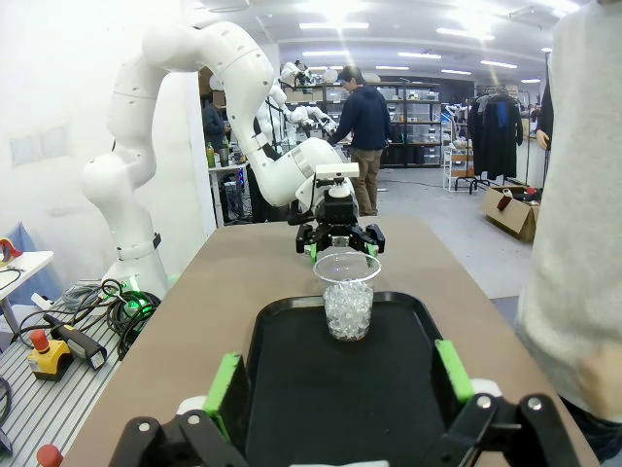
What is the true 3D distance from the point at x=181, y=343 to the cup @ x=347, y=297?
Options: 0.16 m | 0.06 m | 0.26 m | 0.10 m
0.26 m
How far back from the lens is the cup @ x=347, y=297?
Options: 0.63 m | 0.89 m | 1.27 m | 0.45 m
0.45 m
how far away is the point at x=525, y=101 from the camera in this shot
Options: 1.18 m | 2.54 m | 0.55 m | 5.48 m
5.48 m
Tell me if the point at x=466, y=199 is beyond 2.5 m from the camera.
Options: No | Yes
Yes
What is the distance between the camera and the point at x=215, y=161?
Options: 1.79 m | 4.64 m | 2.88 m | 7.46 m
2.88 m
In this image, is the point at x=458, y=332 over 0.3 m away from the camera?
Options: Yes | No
Yes
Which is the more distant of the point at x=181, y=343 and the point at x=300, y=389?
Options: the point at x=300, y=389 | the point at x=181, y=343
the point at x=181, y=343
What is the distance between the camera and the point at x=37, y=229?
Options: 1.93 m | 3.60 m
1.93 m
